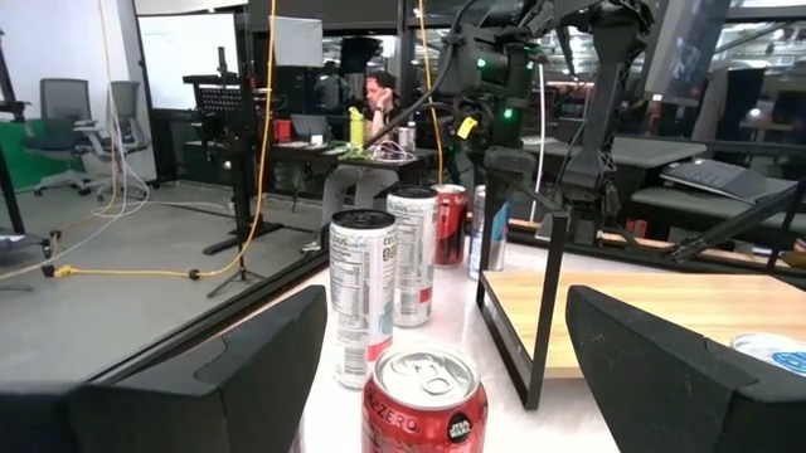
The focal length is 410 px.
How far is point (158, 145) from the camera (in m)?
4.548
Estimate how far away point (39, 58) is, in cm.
414.3
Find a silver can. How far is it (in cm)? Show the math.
Position in the image: (412, 205)
Edge pixels: (412, 186), (412, 326)
Apparent size = 326 - 186 = 140 px
True size ~ 16.2 cm
Distance from the camera = focal length * true size / apparent size = 410 * 16.2 / 140 = 47.4 cm
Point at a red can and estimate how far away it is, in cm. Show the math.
Position in the image: (451, 213)
Edge pixels: (450, 185), (452, 266)
Apparent size = sqrt((452 - 450)**2 + (266 - 185)**2) = 81 px
True size ~ 12.8 cm
Distance from the camera = focal length * true size / apparent size = 410 * 12.8 / 81 = 64.8 cm
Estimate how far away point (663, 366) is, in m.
0.071
